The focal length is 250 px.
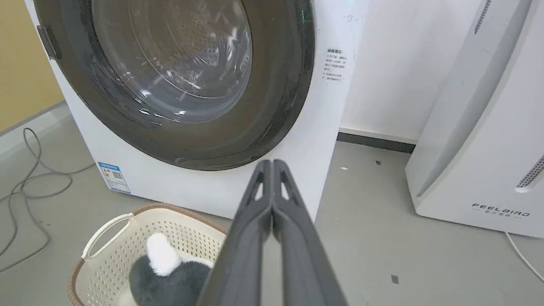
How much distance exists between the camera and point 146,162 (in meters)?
0.609

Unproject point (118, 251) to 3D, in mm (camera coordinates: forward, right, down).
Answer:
(499, -313, 200)

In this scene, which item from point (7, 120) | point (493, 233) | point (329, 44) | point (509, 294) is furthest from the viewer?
point (7, 120)

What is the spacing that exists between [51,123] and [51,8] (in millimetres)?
888

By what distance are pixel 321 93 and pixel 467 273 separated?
0.597m

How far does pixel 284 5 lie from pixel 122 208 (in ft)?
2.282

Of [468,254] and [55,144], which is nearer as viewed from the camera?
[468,254]

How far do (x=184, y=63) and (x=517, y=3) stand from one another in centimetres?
59.9

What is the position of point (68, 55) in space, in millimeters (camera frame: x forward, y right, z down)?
(442, -373, -178)

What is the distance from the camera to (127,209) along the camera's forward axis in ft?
2.333

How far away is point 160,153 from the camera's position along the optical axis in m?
0.522

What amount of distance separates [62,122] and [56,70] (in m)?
0.747

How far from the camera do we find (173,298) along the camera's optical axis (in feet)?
1.404

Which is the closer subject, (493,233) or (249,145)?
(249,145)

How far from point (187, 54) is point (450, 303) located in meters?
0.766

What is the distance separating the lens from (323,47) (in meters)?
0.358

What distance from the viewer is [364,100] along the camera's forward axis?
898 mm

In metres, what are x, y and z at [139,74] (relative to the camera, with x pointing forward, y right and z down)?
(0.500, -0.268, -0.159)

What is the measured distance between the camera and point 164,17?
432 millimetres

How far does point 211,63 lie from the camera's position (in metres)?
0.464

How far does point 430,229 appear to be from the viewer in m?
0.708

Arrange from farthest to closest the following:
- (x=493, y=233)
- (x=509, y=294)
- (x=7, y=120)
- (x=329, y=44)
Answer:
(x=7, y=120)
(x=493, y=233)
(x=509, y=294)
(x=329, y=44)

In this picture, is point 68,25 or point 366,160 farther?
point 366,160
